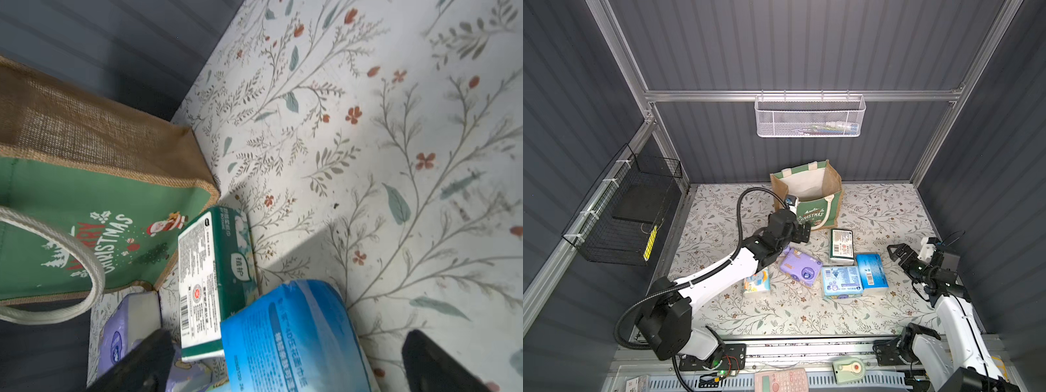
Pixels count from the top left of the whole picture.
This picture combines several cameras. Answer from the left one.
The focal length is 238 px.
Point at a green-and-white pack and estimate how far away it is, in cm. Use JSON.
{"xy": [211, 271], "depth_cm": 24.2}
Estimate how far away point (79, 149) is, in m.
0.26
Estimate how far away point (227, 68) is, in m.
0.40
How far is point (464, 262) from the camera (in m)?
0.16
